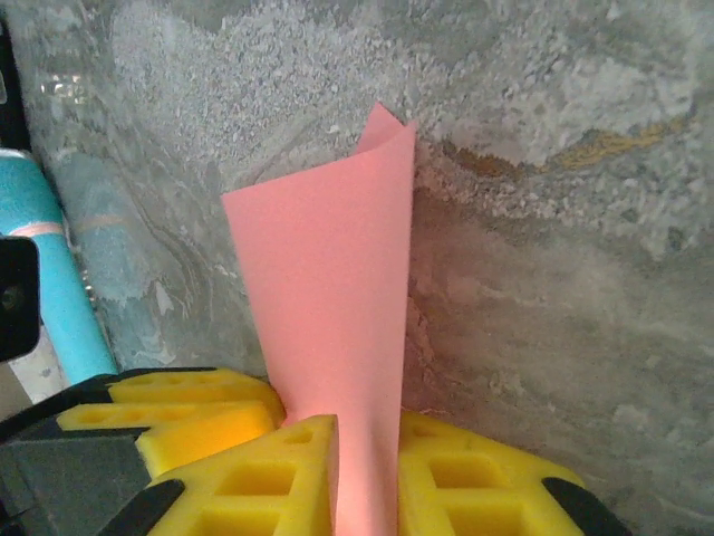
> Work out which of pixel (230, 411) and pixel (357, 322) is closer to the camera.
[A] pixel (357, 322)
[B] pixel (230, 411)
A
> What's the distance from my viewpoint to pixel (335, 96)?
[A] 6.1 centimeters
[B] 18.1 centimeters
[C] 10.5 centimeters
C
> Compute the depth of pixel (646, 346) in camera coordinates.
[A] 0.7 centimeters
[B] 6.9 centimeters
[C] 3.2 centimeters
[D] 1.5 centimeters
B
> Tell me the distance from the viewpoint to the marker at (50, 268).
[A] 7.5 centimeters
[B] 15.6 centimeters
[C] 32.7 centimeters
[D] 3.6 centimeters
C
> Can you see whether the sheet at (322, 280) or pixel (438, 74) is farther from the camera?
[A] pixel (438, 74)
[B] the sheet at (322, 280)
B
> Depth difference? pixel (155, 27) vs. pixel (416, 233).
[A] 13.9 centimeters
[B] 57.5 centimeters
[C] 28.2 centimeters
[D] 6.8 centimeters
D
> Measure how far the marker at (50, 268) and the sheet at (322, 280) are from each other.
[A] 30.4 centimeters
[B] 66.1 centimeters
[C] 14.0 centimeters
A
